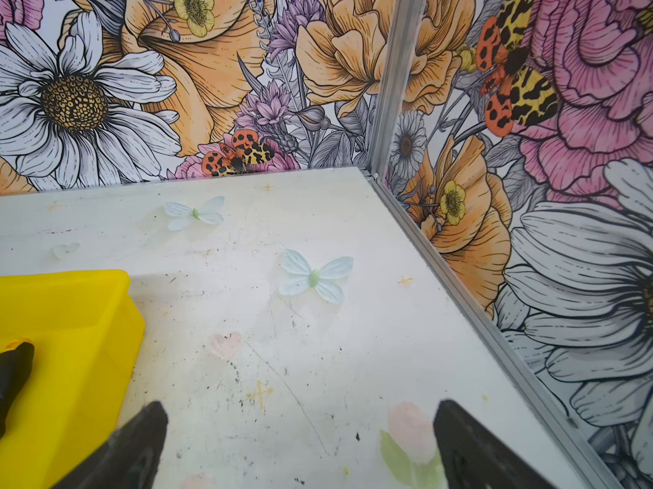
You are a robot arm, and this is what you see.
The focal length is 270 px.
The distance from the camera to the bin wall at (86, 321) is 10.6 inches.
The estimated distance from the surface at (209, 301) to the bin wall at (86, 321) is 5.0 inches.
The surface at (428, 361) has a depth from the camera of 11.9 inches.
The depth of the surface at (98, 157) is 19.5 inches.
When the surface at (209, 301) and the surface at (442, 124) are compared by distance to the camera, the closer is the surface at (209, 301).
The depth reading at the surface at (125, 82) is 17.4 inches.
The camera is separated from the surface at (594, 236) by 11.3 inches.
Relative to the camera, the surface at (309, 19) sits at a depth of 18.7 inches.
